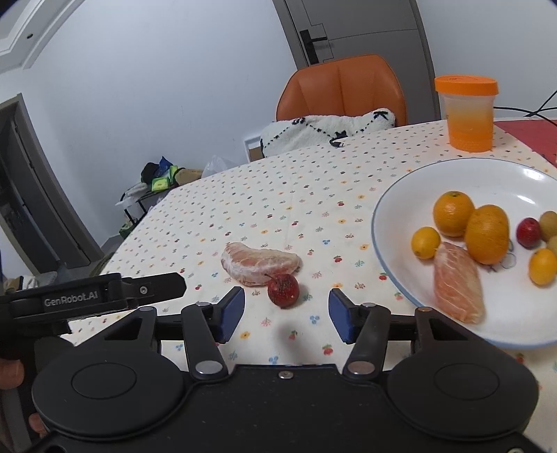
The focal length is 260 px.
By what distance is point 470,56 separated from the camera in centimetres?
80.2

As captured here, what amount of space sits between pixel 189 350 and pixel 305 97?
3.166 ft

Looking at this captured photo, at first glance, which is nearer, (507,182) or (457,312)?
(457,312)

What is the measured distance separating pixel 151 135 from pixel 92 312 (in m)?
2.01

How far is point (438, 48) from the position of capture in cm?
106.7

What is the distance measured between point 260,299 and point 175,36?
6.125 ft

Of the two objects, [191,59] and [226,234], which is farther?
[191,59]

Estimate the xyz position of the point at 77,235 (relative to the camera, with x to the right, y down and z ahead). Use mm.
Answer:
(-2223, 56, 2114)

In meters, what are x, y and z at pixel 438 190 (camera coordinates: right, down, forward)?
(0.146, -0.038, 0.218)

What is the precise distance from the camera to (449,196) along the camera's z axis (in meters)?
0.18

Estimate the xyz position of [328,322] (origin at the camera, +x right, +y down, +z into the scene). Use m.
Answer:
(0.030, 0.065, 0.175)

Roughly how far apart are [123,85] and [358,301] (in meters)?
2.15

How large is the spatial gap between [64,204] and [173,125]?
1525 millimetres

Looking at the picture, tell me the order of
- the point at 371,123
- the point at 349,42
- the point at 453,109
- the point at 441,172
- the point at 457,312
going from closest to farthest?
the point at 457,312
the point at 441,172
the point at 453,109
the point at 371,123
the point at 349,42

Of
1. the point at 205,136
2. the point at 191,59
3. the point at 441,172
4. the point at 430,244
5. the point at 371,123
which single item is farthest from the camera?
the point at 205,136

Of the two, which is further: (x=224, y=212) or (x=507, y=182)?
(x=224, y=212)

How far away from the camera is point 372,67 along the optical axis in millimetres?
715

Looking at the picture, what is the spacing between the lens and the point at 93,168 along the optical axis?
6.167ft

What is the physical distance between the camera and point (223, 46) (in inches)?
52.25

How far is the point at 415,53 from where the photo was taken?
48.21 inches

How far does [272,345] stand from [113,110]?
2.21 m

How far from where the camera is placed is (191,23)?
47.98 inches

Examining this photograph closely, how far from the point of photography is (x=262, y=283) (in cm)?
22.1
